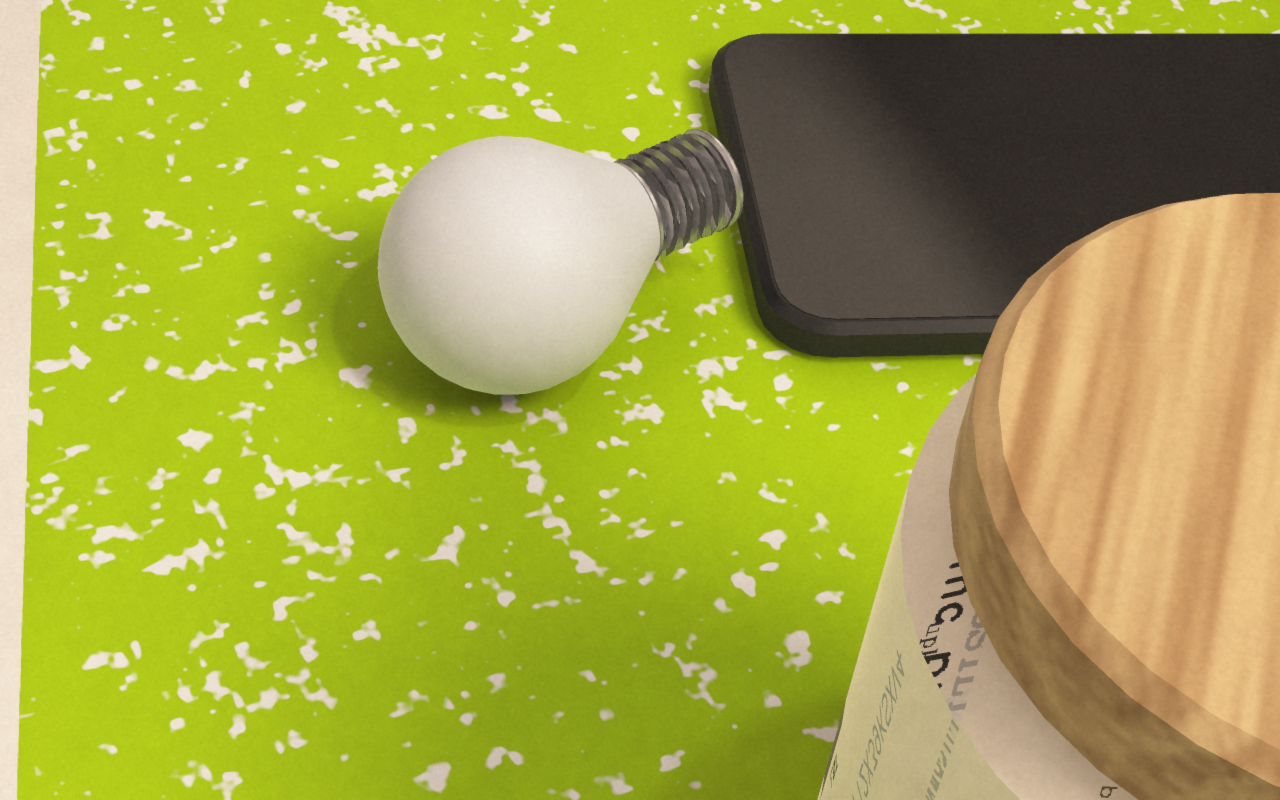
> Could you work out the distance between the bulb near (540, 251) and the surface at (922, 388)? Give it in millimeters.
roughly 72 millimeters
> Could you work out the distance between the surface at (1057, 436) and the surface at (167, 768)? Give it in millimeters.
roughly 147 millimeters
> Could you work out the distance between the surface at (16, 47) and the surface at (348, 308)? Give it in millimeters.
roughly 83 millimeters
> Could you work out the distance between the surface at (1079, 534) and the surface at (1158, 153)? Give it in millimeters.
roughly 212 millimeters
